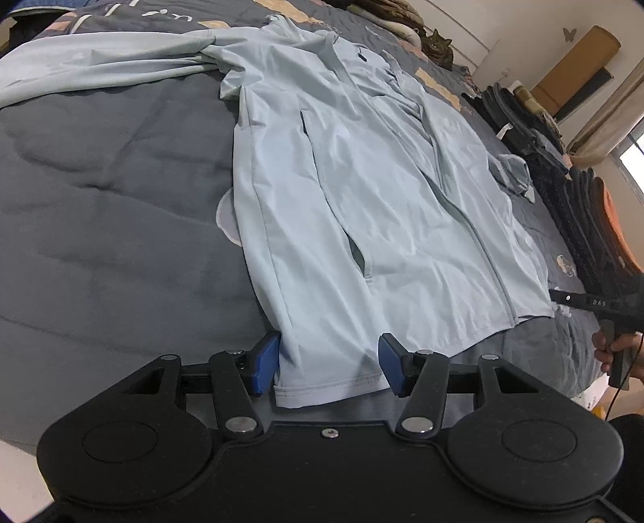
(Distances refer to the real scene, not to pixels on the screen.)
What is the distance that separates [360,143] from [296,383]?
0.242 meters

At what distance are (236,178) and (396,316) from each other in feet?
0.465

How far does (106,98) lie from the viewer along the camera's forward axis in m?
0.174

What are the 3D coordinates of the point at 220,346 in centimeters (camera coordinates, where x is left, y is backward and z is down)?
(5.5, -14.0, 4.1)

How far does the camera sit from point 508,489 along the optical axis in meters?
0.035

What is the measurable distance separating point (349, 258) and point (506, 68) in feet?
7.727

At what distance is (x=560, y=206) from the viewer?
68.4cm

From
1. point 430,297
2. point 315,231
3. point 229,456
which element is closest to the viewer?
point 229,456

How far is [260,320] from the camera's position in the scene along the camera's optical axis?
15.7 cm

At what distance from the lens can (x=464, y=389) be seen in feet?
0.297

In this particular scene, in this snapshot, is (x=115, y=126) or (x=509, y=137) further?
(x=509, y=137)

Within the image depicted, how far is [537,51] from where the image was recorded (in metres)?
1.390

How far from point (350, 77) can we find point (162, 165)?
318mm

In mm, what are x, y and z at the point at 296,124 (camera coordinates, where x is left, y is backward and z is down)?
(30, -249, -126)

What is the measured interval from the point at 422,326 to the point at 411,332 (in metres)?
0.013

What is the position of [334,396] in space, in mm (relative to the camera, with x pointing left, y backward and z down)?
(-3, -153, 71)

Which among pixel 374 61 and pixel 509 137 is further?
pixel 509 137

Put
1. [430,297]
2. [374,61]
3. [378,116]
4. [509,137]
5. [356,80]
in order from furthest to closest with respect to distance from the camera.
[509,137], [374,61], [356,80], [378,116], [430,297]

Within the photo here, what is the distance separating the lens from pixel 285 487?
42 mm

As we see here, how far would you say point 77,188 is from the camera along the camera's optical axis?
0.434 ft

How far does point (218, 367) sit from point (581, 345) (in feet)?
1.997

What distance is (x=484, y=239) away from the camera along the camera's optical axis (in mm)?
324

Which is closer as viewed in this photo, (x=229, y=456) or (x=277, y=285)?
(x=229, y=456)
